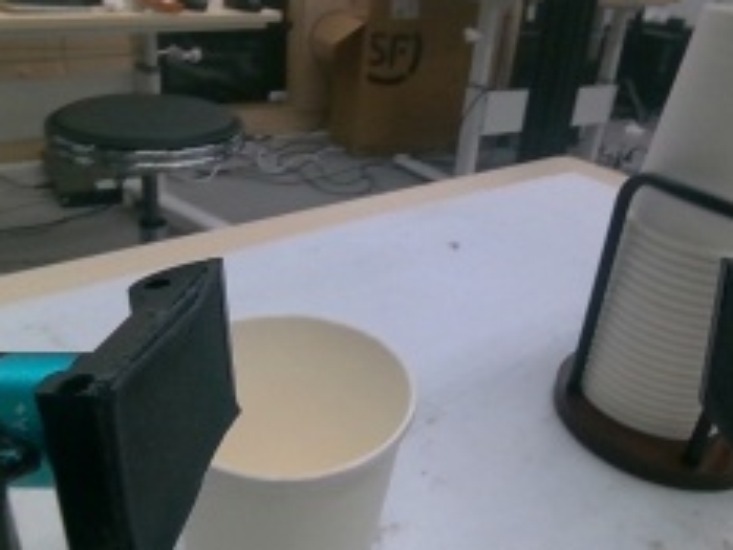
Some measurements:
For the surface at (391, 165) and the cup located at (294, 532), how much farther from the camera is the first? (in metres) by 2.554 m
